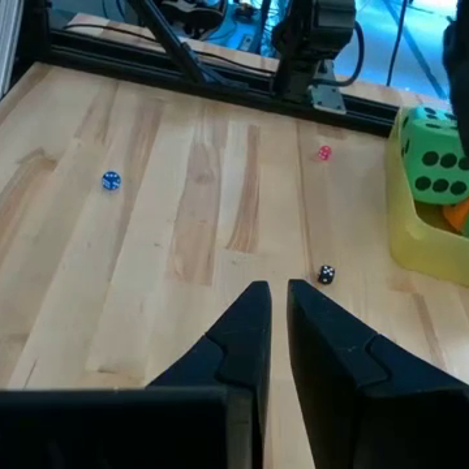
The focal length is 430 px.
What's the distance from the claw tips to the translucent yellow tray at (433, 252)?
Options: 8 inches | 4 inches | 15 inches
15 inches
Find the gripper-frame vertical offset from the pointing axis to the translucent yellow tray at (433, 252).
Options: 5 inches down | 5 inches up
5 inches down
